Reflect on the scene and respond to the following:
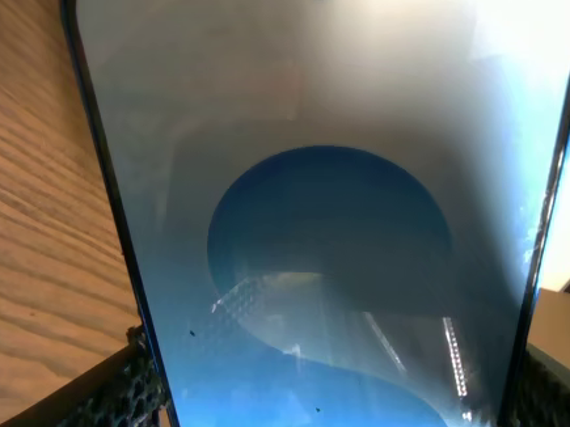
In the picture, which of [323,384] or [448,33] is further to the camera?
[323,384]

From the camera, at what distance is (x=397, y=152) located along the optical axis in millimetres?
68

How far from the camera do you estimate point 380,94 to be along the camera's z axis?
65 mm

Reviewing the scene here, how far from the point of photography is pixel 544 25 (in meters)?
0.056

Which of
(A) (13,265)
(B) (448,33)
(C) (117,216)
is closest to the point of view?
(B) (448,33)

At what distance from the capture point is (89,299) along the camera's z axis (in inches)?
10.90

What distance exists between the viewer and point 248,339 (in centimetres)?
8.6

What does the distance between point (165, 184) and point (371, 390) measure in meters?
0.057

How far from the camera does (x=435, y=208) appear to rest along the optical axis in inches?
2.76

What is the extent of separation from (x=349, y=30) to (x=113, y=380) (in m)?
0.071

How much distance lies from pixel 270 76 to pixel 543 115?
4.2cm

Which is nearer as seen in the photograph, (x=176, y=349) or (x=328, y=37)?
(x=328, y=37)

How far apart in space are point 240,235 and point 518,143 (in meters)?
0.049

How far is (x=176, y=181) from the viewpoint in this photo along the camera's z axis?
7.6 cm

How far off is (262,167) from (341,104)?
17 mm

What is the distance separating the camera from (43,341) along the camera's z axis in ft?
0.841

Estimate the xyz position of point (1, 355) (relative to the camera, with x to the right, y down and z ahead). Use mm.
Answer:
(-145, 74, 237)

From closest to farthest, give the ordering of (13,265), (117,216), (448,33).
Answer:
(448,33), (117,216), (13,265)

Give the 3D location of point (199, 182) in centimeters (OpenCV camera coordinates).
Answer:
(-1.4, -0.5, 7.5)

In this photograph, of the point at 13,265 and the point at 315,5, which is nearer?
the point at 315,5

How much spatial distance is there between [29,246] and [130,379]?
0.185 metres

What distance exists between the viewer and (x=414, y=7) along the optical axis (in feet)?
0.194

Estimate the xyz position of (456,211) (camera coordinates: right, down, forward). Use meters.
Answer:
(0.029, 0.000, 0.070)
